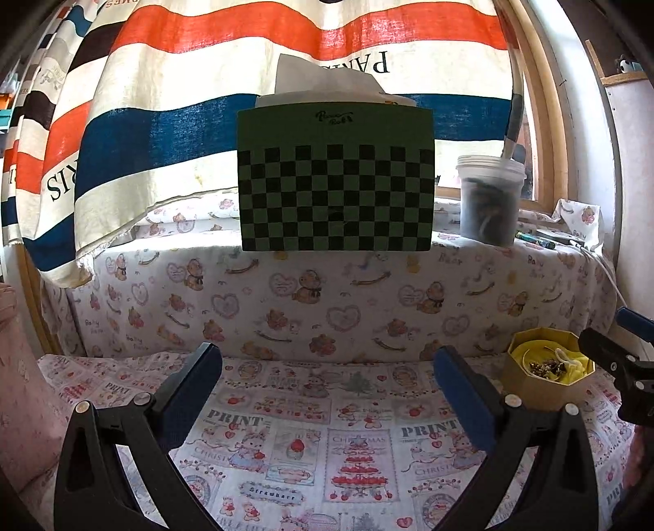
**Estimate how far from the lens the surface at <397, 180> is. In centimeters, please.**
19.6 cm

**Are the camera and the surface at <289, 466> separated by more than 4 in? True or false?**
true

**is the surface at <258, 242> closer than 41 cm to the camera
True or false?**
true

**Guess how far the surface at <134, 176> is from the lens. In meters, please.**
0.166 m

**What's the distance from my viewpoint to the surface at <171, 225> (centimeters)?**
34.8 cm

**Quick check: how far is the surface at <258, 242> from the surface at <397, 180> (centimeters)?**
13.4 cm

